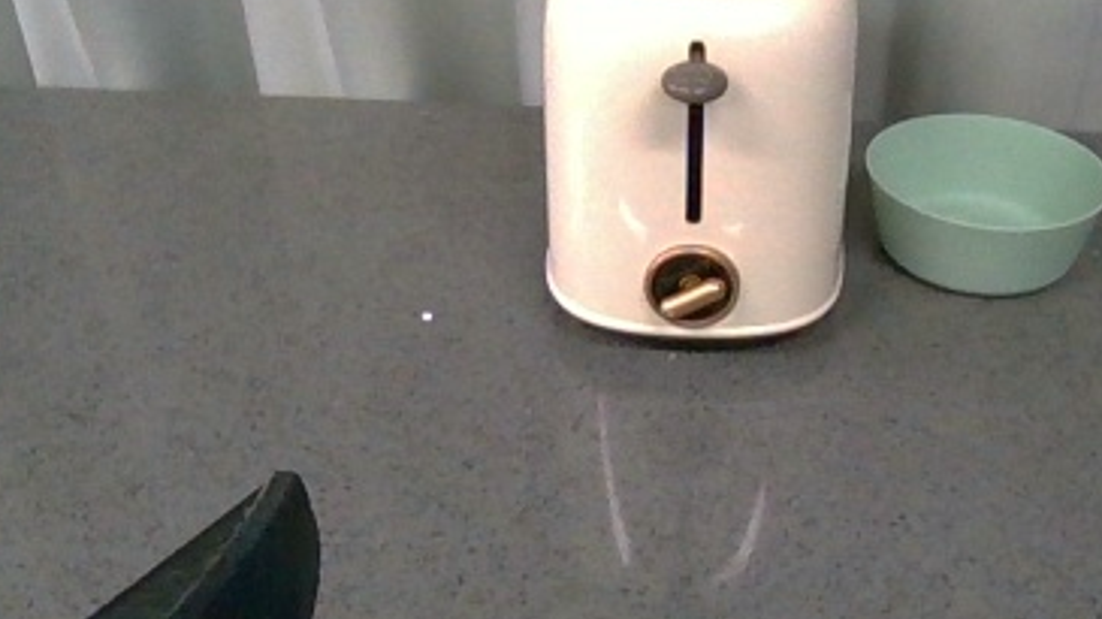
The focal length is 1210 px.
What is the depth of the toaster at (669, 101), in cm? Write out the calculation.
Real size: about 12.2 cm
Edges: (544, 101), (849, 101)
Apparent size = 849 - 544 = 305 px
Depth = focal length * real size / apparent size = 1210 * 12.2 / 305 = 48.4 cm
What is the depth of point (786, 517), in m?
0.451
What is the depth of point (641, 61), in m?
0.459
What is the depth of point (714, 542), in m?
0.440
